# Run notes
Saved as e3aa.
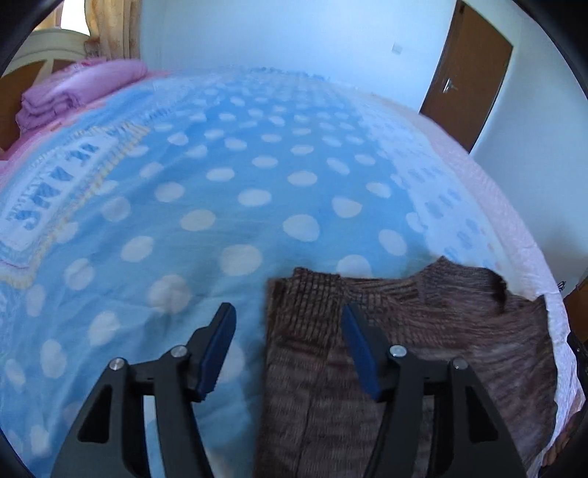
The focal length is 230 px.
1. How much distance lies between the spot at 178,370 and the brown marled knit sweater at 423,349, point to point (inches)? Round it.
5 inches
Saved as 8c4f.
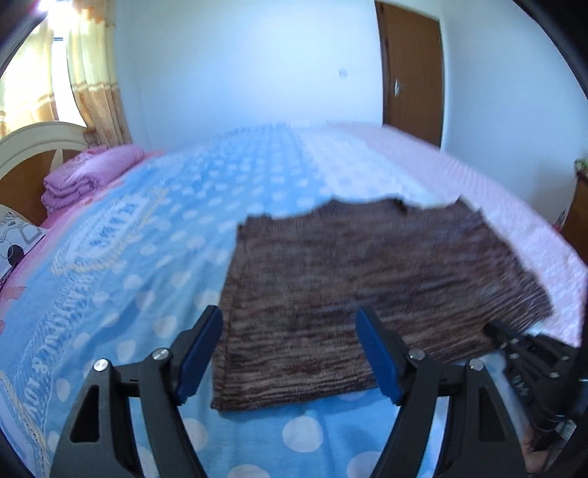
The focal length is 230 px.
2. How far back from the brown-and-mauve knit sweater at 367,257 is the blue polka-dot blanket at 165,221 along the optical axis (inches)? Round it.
5 inches
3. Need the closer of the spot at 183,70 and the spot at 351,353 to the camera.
the spot at 351,353
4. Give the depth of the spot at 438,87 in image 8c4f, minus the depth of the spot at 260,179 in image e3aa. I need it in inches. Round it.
55 inches
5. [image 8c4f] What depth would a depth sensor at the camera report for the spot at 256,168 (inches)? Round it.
22 inches
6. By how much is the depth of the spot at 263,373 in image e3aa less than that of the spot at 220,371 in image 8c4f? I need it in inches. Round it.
2 inches
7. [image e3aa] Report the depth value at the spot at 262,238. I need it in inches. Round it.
7 inches
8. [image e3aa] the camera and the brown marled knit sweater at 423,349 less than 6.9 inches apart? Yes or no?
yes
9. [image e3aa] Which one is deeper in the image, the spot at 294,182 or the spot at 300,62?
the spot at 300,62
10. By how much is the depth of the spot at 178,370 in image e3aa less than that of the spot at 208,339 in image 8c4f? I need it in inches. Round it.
1 inch
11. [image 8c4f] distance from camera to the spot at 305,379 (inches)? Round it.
6 inches
